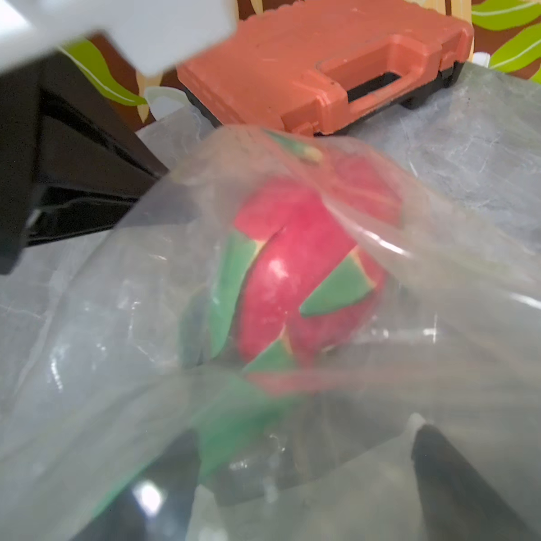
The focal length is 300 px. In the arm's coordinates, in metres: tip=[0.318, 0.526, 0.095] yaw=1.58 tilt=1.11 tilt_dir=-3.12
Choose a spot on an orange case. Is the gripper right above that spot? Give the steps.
Orange case: pixel (305, 55)
Where the gripper would land: (312, 471)
Error right in the image ≈ -0.002 m
Error up in the image ≈ 0.309 m
Image right, in the arm's axes = (cos(yaw), sin(yaw)) = (cos(1.58), sin(1.58)) = (-0.009, 1.000)
Image up, in the arm's axes = (-sin(yaw), cos(yaw)) = (-1.000, -0.009)
Move = error right * image right + error up * image up = -0.002 * (-0.009, 1.000) + 0.309 * (-1.000, -0.009) = (-0.309, -0.005) m
Target = tip + move = (0.318, 0.526) + (-0.309, -0.005) = (0.009, 0.521) m
Distance to move = sqrt((-0.309)^2 + (-0.005)^2) = 0.309 m
Lined up (within 0.02 m)? 0.309 >= 0.02, so no
